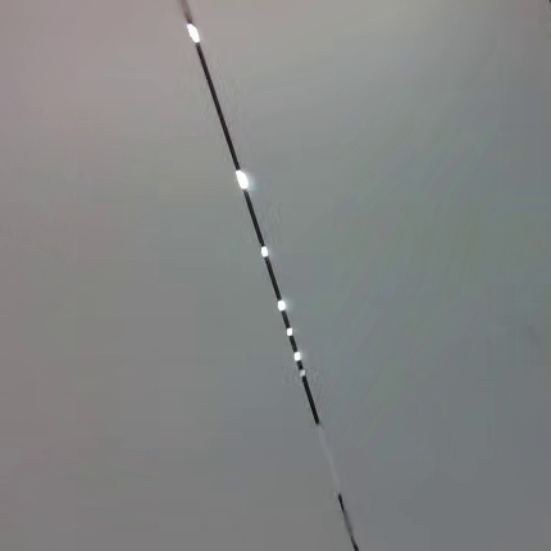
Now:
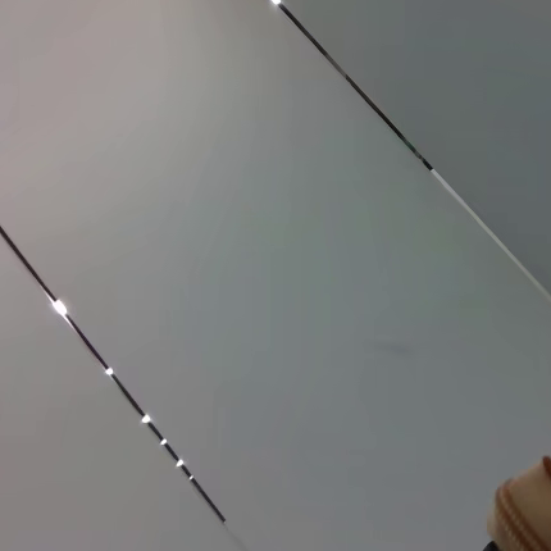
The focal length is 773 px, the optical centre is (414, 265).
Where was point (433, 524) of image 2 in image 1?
[507, 519]
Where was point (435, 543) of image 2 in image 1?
[502, 537]
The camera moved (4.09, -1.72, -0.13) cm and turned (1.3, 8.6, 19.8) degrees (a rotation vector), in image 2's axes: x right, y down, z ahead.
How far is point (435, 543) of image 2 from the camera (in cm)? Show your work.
In image 1: (502, 537)
Lens distortion: small
Corrected for the turn = (502, 537) rotated by (-1.3, -8.6, -19.8) degrees = (477, 526)
Disparity in x = 477 - 435 = 42 px
Pixels from centre = 477 - 414 = 63 px
Depth = (focal length * move right - pixels from centre * move ahead) / disparity = (773 * 4.09 - 63 * (-0.13)) / 42 = (3161.57 - (-8.19)) / 42 = 3169.76 / 42 = 75.5 cm
